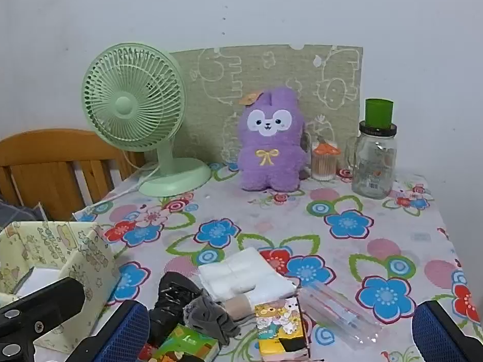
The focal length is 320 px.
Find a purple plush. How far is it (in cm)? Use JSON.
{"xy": [268, 142], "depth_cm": 60.2}
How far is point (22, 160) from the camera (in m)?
0.846
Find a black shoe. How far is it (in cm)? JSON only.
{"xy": [171, 303], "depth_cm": 34.5}
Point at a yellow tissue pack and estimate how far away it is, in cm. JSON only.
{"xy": [281, 328], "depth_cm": 31.8}
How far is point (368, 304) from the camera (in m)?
0.369
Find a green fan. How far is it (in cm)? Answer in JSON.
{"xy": [130, 108], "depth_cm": 48.6}
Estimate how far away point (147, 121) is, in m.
0.510
